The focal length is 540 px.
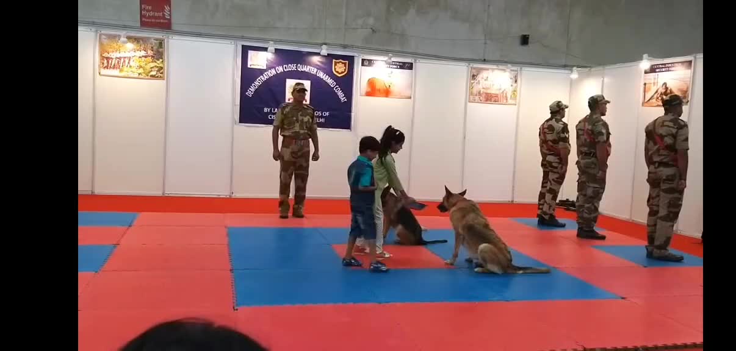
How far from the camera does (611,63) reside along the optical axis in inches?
529

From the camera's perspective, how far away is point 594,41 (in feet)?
44.0

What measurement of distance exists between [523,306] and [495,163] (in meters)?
8.35

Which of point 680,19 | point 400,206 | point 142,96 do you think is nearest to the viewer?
point 400,206

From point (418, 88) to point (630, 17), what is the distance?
18.8 ft

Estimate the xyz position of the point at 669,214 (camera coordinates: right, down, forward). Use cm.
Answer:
(394, 51, 707)

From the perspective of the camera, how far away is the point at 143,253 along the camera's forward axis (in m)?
6.37

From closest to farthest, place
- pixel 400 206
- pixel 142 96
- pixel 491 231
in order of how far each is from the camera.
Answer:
pixel 491 231 → pixel 400 206 → pixel 142 96

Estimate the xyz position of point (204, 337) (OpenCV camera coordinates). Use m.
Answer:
(-0.28, 0.28, 0.94)

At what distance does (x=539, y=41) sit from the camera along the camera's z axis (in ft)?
43.4

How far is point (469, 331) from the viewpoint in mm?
4281

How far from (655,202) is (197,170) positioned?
8.67 m

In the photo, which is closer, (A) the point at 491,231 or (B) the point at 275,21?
(A) the point at 491,231

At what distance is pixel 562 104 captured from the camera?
9727 mm

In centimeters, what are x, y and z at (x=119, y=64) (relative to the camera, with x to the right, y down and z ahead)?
(-505, -226, 1098)

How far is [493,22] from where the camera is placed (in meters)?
13.0

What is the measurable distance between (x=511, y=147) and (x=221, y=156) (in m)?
6.78

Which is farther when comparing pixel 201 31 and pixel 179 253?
pixel 201 31

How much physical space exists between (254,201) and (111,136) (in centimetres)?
319

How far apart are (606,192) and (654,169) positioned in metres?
4.66

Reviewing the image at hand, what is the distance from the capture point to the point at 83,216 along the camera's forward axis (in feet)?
28.1

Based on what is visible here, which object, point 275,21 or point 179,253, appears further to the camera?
point 275,21

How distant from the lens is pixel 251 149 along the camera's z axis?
11711 millimetres
